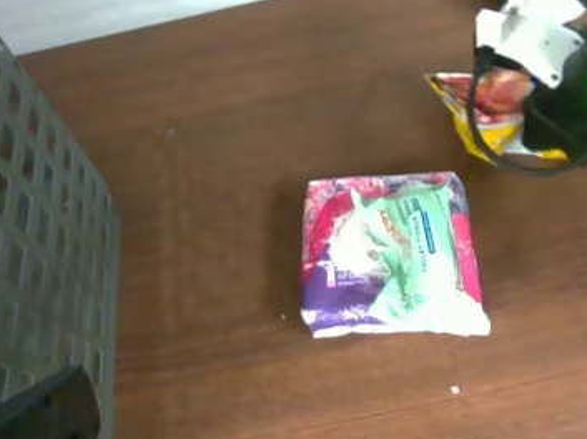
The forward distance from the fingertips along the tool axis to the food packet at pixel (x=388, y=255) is 27 centimetres.
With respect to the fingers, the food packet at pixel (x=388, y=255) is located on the right.
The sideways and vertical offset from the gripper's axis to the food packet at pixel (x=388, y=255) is 2 centimetres to the right and 14 centimetres down.
